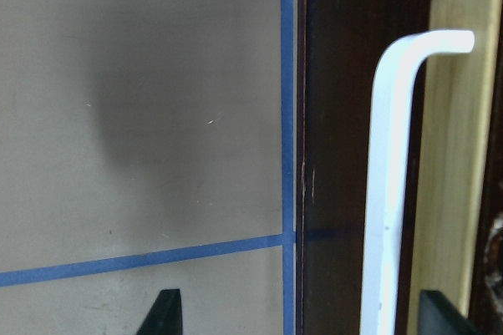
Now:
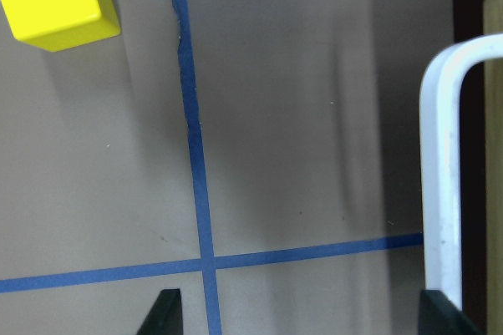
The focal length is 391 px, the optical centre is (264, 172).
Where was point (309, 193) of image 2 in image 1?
[68, 204]
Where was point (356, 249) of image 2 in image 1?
[129, 264]
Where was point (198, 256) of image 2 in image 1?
out of view
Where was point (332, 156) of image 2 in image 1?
[94, 163]
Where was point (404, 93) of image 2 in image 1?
[176, 97]
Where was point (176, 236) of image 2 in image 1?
out of view
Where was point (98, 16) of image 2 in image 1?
out of view
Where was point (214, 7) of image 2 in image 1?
out of view
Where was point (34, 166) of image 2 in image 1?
out of view
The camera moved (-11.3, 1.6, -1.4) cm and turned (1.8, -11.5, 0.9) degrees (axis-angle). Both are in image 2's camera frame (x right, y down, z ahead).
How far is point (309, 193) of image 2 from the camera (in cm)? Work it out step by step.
Match in image 1: (68, 204)
Lens distortion: small
With the camera's turn undone = (68, 204) rotated by (-1.8, 11.5, -0.9) degrees = (158, 216)
Shift in x = 158 - 309 = -151 px
Pixels from centre = 158 - 264 = -106 px
Depth = (focal length * move right - pixels from centre * move ahead) / shift = (391 * (-11.3) - (-106) * (-1.4)) / (-151) = (-4418.3 - 148.4) / (-151) = -4566.7 / (-151) = 30.2 cm
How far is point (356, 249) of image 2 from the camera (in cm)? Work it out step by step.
Match in image 1: (129, 264)
Lens distortion: small
With the camera's turn undone = (129, 264) rotated by (-1.8, 11.5, -0.9) degrees = (213, 274)
Shift in x = 213 - 356 = -143 px
Pixels from centre = 213 - 264 = -51 px
Depth = (focal length * move right - pixels from centre * move ahead) / shift = (391 * (-11.3) - (-51) * (-1.4)) / (-143) = (-4418.3 - 71.4) / (-143) = -4489.7 / (-143) = 31.4 cm
